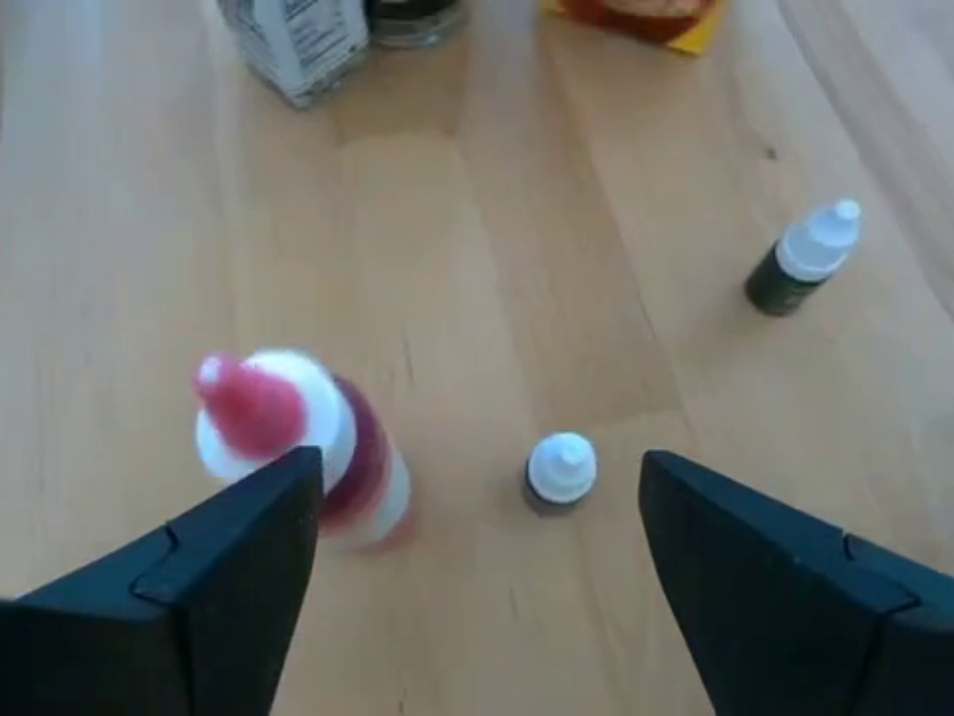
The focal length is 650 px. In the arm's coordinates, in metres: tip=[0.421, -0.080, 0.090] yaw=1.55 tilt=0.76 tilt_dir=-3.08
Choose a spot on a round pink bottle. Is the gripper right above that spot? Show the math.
Round pink bottle: at (299, 438)
Where the gripper would land: (477, 551)
Gap right in the image ≈ -0.030 m
Gap up in the image ≈ 0.006 m
Image right, in the arm's axes = (cos(yaw), sin(yaw)) = (cos(1.55), sin(1.55)) = (0.021, 1.000)
Image up, in the arm's axes = (-sin(yaw), cos(yaw)) = (-1.000, 0.021)
Move = gap right · image right + gap up · image up = -0.030 · (0.021, 1.000) + 0.006 · (-1.000, 0.021) = (-0.007, -0.030) m
Target = tip + move = (0.421, -0.080) + (-0.007, -0.030) = (0.414, -0.110) m
Distance to move = √((-0.007)² + (-0.030)²) = 0.031 m
Lined up (within 0.02 m)? 0.031 ≥ 0.02, so no
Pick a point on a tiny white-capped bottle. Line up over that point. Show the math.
Tiny white-capped bottle: at (561, 468)
Where the gripper would land: (477, 551)
Gap right in the image ≈ 0.022 m
Gap up in the image ≈ 0.015 m
Image right, in the arm's axes = (cos(yaw), sin(yaw)) = (cos(1.55), sin(1.55)) = (0.021, 1.000)
Image up, in the arm's axes = (-sin(yaw), cos(yaw)) = (-1.000, 0.021)
Move = gap right · image right + gap up · image up = 0.022 · (0.021, 1.000) + 0.015 · (-1.000, 0.021) = (-0.015, 0.022) m
Target = tip + move = (0.421, -0.080) + (-0.015, 0.022) = (0.406, -0.058) m
Distance to move = √((-0.015)² + 0.022²) = 0.027 m
Already lined up (within 0.02 m)? 0.027 ≥ 0.02, so no
